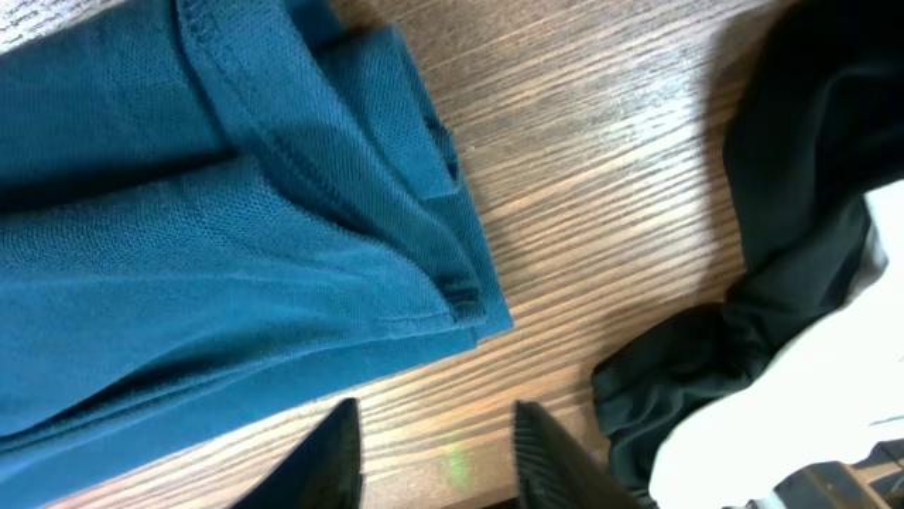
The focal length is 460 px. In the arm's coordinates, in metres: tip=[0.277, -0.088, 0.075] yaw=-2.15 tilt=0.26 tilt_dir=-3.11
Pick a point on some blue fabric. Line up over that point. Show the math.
Blue fabric: pixel (246, 263)
Spot straight below the gripper: (422, 264)
Gap right in the picture ≈ -0.044 m
Gap up in the picture ≈ 0.014 m
Picture right, in the arm's axes = (cos(yaw), sin(yaw)) = (cos(-2.15), sin(-2.15)) = (-0.547, -0.837)
Picture up, in the arm's axes = (-sin(yaw), cos(yaw)) = (0.837, -0.547)
Move = gap right × picture right + gap up × picture up = -0.044 × (-0.547, -0.837) + 0.014 × (0.837, -0.547) = (0.036, 0.029) m
Goal = tip + move = (0.277, -0.088) + (0.036, 0.029) = (0.313, -0.059) m
Distance to move = √(0.036² + 0.029²) = 0.046 m
Lined up before the move (within 0.02 m)? 0.046 ≥ 0.02, so no
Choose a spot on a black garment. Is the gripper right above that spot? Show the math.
Black garment: pixel (814, 142)
Spot straight below the gripper: (422, 264)
Gap right in the picture ≈ 0.120 m
Gap up in the picture ≈ 0.031 m
Picture right, in the arm's axes = (cos(yaw), sin(yaw)) = (cos(-2.15), sin(-2.15)) = (-0.547, -0.837)
Picture up, in the arm's axes = (-sin(yaw), cos(yaw)) = (0.837, -0.547)
Move = gap right × picture right + gap up × picture up = 0.120 × (-0.547, -0.837) + 0.031 × (0.837, -0.547) = (-0.040, -0.117) m
Goal = tip + move = (0.277, -0.088) + (-0.040, -0.117) = (0.237, -0.205) m
Distance to move = √((-0.040)² + (-0.117)²) = 0.124 m
Lined up (within 0.02 m)? 0.124 ≥ 0.02, so no
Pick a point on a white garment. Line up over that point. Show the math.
White garment: pixel (814, 414)
Spot straight below the gripper: (422, 264)
Gap right in the picture ≈ 0.202 m
Gap up in the picture ≈ -0.125 m
Picture right, in the arm's axes = (cos(yaw), sin(yaw)) = (cos(-2.15), sin(-2.15)) = (-0.547, -0.837)
Picture up, in the arm's axes = (-sin(yaw), cos(yaw)) = (0.837, -0.547)
Move = gap right × picture right + gap up × picture up = 0.202 × (-0.547, -0.837) + (-0.125) × (0.837, -0.547) = (-0.215, -0.101) m
Goal = tip + move = (0.277, -0.088) + (-0.215, -0.101) = (0.062, -0.189) m
Distance to move = √((-0.215)² + (-0.101)²) = 0.238 m
Lined up before the move (within 0.02 m)? 0.238 ≥ 0.02, so no
